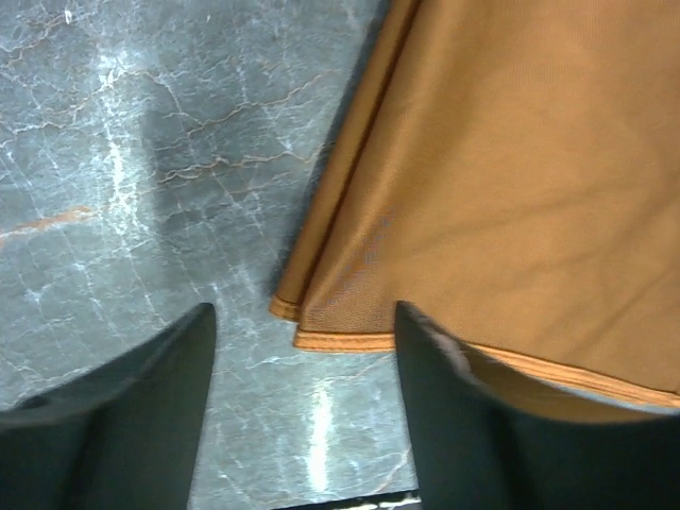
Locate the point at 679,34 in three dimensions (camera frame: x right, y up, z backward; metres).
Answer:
(0.139, 0.090, -0.197)

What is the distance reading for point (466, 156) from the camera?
190 millimetres

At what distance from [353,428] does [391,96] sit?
16.1 cm

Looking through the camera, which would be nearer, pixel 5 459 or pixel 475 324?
pixel 5 459

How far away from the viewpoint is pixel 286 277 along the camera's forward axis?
18.5 centimetres

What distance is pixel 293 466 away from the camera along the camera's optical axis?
23.4 centimetres

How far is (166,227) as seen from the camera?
170 millimetres

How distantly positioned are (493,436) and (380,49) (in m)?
0.13

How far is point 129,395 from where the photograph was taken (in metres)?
0.08

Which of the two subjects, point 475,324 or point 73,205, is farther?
point 475,324

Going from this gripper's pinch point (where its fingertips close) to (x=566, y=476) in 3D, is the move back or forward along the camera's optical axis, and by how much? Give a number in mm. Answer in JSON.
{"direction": "back", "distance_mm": 91}

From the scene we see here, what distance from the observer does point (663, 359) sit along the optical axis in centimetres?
27.2

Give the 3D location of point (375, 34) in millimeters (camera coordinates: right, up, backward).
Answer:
(12, 79, -165)

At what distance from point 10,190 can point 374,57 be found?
13.6 cm

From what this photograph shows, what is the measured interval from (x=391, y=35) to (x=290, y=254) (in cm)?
9.0

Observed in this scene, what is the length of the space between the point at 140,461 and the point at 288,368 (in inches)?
4.87

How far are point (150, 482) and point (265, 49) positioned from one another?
135 mm

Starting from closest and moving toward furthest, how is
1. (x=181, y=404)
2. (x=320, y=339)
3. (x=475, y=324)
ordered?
(x=181, y=404) → (x=320, y=339) → (x=475, y=324)

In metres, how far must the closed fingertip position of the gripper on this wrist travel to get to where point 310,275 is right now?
0.04

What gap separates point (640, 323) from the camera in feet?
0.84

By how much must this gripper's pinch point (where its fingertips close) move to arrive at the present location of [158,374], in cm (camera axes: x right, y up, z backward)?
(-2.7, -0.7, 5.1)

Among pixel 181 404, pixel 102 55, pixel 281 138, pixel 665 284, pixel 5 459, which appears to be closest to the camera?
pixel 5 459

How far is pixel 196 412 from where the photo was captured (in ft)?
0.43

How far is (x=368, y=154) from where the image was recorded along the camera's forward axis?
6.84 inches

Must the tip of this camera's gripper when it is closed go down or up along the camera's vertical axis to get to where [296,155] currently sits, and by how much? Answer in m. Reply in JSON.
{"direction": "up", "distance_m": 0.057}

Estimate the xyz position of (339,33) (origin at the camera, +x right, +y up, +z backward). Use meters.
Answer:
(0.000, 0.078, -0.161)
